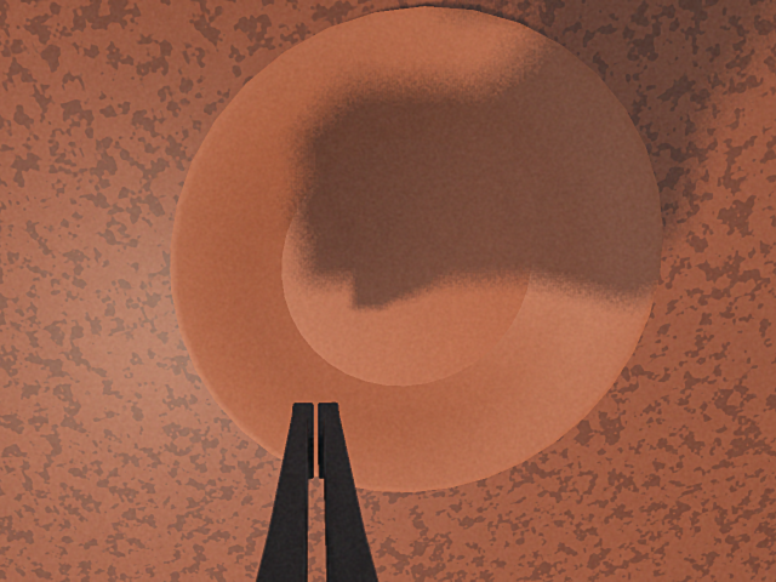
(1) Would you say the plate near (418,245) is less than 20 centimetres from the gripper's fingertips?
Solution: yes
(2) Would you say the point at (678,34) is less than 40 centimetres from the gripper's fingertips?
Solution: yes
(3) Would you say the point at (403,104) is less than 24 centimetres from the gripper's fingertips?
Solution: yes
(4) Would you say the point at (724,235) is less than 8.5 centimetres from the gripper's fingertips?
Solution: no
